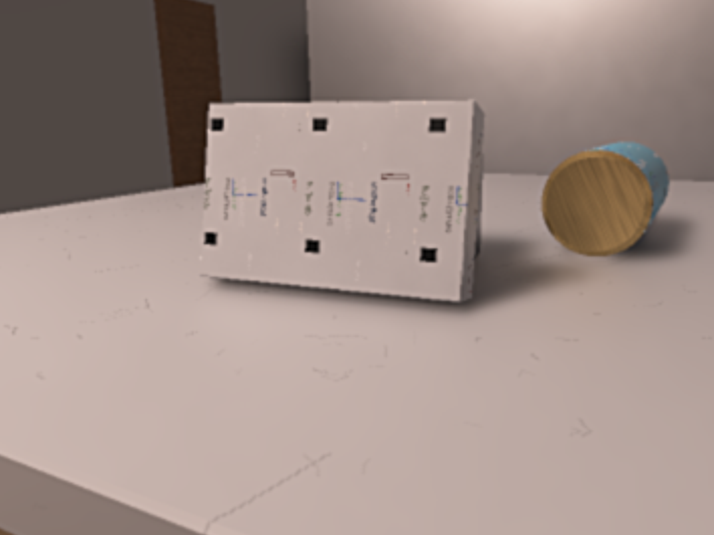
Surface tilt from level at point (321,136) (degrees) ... 77°
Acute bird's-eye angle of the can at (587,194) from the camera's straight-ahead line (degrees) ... 34°
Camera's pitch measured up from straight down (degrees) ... 75°
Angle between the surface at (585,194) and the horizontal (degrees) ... 90°
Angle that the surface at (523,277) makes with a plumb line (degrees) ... 90°
